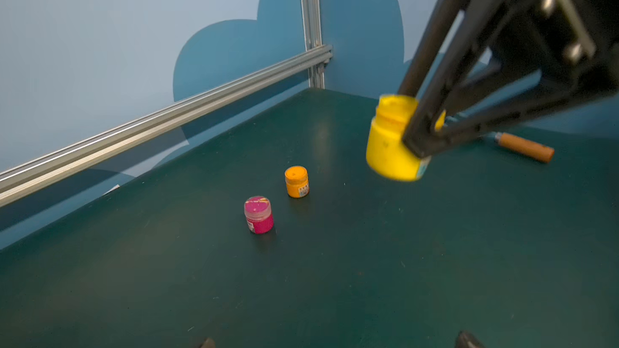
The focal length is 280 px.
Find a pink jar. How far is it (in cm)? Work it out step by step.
Location: (258, 216)
Endpoints: (255, 196), (262, 234)
Size in pixels = sqrt((262 - 255)^2 + (234 - 196)^2) = 39 px
Physical size ≈ 4.6 cm
Depth = focal length * physical size / size in pixels = 280 * 4.6 / 39 = 33.0 cm
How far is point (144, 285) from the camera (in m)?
0.312
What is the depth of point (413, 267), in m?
0.318
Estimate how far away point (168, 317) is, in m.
0.283
